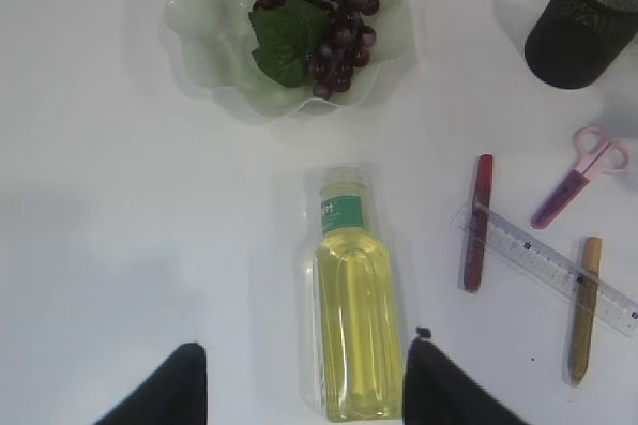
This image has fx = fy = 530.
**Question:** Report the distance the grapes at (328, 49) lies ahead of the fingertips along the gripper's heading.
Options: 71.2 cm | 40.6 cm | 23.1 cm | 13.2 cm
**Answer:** 40.6 cm

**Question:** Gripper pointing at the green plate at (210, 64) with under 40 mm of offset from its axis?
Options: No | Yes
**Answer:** No

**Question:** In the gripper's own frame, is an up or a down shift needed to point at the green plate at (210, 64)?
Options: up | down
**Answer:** up

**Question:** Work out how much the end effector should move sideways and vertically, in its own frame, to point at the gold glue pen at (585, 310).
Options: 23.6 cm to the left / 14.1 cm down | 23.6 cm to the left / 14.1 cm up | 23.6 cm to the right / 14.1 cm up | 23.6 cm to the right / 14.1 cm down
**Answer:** 23.6 cm to the right / 14.1 cm down

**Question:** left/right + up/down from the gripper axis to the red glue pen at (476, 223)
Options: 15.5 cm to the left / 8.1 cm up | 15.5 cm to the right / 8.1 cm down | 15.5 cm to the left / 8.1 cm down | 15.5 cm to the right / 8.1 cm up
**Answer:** 15.5 cm to the right / 8.1 cm down

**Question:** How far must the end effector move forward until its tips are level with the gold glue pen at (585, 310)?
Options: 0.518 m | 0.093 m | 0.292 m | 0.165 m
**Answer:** 0.292 m

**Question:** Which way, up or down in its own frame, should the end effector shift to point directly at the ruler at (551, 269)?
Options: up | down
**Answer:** down

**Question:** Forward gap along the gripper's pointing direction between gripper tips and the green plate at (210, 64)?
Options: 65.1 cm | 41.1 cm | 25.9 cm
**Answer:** 41.1 cm

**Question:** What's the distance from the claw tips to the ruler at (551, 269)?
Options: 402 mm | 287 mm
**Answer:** 402 mm

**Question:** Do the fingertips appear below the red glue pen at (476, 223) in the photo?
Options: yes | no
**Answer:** yes

